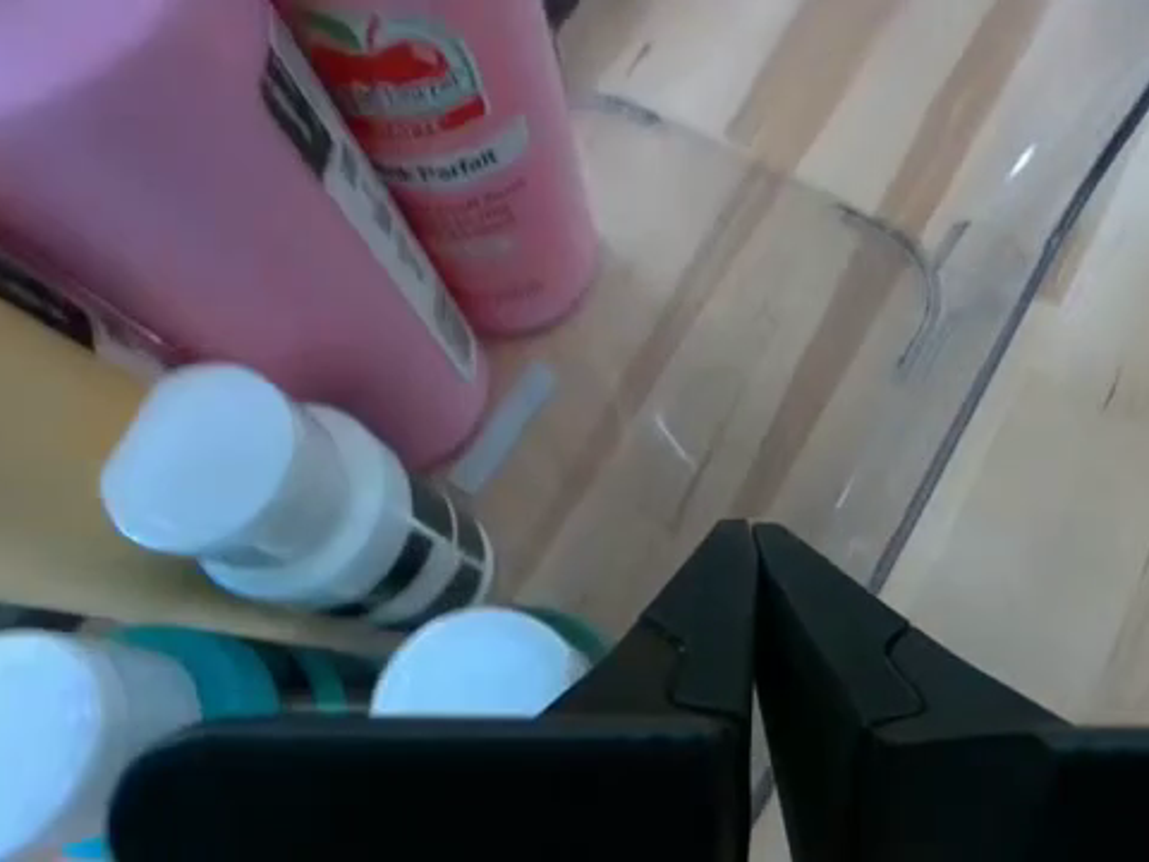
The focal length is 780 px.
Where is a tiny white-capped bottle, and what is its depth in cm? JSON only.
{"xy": [252, 482], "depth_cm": 10.6}
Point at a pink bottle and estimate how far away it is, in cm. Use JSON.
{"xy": [130, 132], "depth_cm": 9.2}
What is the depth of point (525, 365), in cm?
22.1
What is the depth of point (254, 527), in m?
0.108
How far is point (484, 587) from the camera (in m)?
0.194
